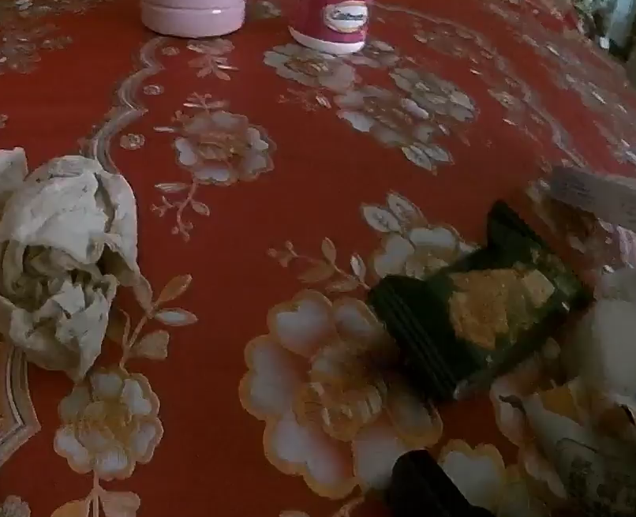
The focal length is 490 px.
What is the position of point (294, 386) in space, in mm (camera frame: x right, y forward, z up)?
(-5, 117, -31)

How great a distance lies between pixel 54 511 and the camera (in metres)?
0.081

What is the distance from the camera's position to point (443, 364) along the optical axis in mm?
110

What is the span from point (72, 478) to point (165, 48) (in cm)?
22.7

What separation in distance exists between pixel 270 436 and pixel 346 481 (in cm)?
2.1

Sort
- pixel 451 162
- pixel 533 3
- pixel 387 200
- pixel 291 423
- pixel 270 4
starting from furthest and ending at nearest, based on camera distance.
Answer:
pixel 533 3, pixel 270 4, pixel 451 162, pixel 387 200, pixel 291 423

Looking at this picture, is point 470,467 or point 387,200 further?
point 387,200

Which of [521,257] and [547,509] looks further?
[521,257]

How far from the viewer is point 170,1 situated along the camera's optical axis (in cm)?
24.0

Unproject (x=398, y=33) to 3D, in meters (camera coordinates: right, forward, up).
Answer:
(0.066, 0.326, 0.162)

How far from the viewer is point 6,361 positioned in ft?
0.333

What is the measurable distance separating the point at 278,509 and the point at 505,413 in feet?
0.227

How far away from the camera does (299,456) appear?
0.104 meters

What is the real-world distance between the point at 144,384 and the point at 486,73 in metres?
0.306

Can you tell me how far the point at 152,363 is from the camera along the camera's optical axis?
4.39 inches

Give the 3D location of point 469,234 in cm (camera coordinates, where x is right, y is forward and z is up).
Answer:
(5.6, 17.4, 1.0)

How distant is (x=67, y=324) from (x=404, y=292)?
0.262ft

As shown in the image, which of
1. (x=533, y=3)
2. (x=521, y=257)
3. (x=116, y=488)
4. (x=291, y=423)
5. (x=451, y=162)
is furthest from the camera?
(x=533, y=3)

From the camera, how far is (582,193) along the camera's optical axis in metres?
0.196

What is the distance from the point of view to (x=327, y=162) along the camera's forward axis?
18.6 centimetres

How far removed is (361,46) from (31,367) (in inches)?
9.97

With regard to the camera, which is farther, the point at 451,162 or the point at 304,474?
the point at 451,162

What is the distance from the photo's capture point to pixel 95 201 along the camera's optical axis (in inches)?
4.17
